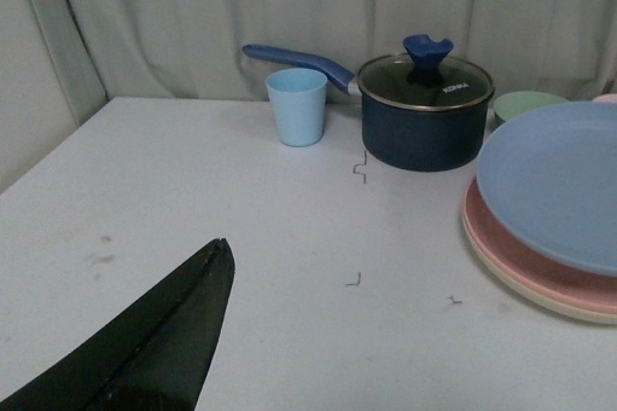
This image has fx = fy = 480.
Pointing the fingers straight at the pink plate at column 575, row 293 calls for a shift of 155 mm right and 234 mm down.
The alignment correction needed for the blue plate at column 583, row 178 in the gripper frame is 193 mm right and 194 mm down.
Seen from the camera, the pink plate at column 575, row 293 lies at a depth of 392 mm.
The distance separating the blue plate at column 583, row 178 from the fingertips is 412 mm.
